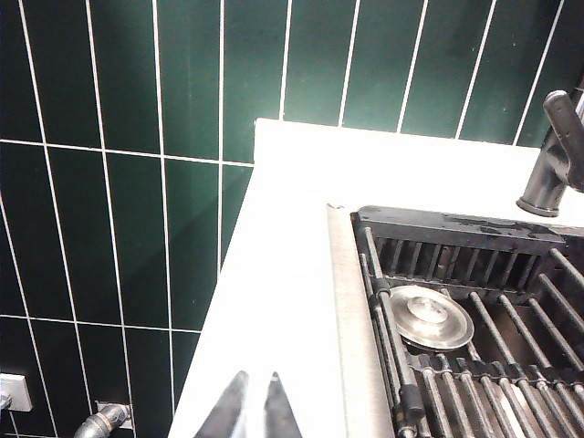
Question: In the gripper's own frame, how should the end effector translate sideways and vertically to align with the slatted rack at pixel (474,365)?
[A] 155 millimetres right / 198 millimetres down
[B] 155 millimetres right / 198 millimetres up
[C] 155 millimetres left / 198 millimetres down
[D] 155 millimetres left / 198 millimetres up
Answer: [A]

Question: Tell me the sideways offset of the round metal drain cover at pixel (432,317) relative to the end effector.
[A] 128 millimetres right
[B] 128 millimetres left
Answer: [A]

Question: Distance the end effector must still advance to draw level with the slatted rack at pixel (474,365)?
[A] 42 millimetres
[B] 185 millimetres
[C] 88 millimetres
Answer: [B]

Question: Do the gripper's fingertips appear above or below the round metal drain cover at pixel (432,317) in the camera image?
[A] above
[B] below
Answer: [B]

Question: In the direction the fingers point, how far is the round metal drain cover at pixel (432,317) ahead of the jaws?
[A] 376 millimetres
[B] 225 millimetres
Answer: [B]

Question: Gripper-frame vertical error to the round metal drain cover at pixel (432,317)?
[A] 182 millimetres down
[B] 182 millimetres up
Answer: [A]

